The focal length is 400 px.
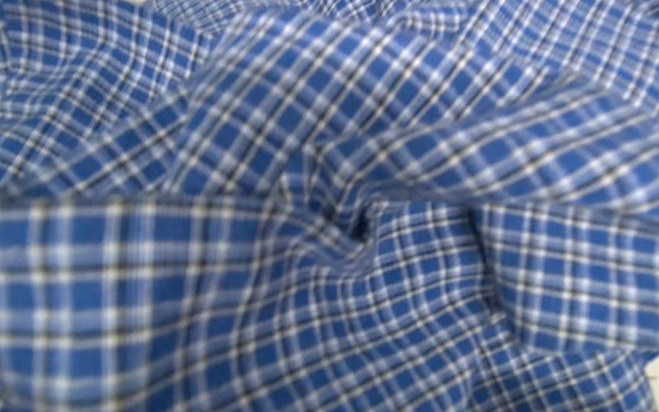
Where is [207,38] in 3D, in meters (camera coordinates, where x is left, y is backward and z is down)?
(0.035, -0.126, -0.046)

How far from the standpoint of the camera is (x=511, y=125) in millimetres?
67

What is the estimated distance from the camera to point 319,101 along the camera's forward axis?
0.08 meters

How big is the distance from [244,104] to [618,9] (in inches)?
4.39

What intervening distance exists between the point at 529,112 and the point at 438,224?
0.088 feet

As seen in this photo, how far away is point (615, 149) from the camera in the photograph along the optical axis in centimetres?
6.3

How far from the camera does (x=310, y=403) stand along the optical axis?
0.226 feet

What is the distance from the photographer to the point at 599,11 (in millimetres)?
111

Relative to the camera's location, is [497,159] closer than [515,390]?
Yes

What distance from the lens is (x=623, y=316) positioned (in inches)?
2.78

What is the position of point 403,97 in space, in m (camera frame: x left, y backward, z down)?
(-0.015, -0.076, -0.019)

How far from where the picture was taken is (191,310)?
0.06 meters

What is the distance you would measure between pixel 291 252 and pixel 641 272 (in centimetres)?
6.5

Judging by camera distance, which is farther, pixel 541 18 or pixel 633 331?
pixel 541 18

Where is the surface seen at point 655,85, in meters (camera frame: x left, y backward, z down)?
(-0.090, -0.102, -0.031)

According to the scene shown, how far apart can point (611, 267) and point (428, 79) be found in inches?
1.91

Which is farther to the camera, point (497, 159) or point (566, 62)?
point (566, 62)

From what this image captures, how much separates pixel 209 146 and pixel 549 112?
2.37 inches

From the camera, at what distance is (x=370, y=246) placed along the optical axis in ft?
0.26

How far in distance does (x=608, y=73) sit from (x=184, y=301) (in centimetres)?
11.7

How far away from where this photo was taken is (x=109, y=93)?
12.4 cm
